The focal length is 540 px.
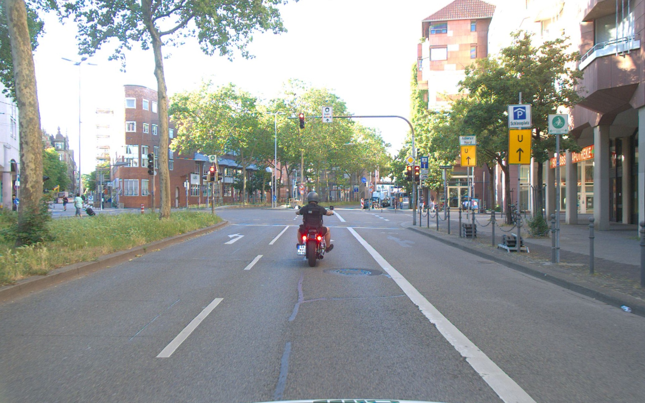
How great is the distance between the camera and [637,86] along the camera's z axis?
18214 millimetres

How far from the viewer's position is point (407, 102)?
73747 millimetres

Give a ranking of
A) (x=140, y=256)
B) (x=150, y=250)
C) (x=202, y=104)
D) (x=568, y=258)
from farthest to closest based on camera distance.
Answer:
(x=202, y=104)
(x=150, y=250)
(x=140, y=256)
(x=568, y=258)

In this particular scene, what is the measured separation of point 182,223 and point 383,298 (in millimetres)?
13529

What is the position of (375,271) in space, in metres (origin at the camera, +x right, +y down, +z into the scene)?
(0.99, 1.46, 11.37)

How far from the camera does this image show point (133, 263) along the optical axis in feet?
40.0

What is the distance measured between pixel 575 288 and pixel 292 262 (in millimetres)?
6104

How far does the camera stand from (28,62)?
1212 centimetres

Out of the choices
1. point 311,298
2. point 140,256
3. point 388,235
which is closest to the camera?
point 311,298

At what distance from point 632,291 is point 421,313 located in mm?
3668

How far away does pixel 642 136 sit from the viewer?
18118 mm

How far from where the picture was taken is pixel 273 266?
11926mm

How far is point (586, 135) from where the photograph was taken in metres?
27.2

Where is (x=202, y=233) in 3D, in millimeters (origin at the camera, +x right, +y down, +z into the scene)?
(-4920, 1336, 21315)

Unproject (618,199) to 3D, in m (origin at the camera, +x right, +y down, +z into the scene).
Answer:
(15.49, 0.06, 28.85)

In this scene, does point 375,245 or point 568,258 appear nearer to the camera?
point 568,258

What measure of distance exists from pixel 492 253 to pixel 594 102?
33.7 ft

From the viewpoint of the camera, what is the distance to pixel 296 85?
70922 mm

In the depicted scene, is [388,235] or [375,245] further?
[388,235]

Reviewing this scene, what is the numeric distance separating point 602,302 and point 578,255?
520cm

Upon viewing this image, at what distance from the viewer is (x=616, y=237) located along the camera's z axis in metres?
18.1

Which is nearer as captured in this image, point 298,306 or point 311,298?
point 298,306

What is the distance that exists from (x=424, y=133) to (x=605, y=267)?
49.2 meters
